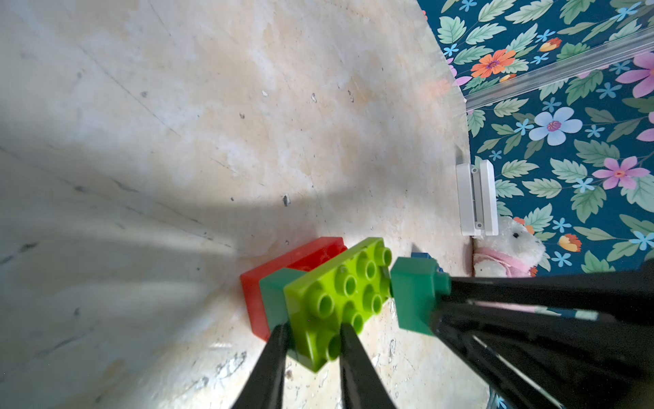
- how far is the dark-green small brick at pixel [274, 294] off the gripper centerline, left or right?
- left by 17 millimetres
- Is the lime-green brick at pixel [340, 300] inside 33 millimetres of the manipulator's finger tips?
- yes
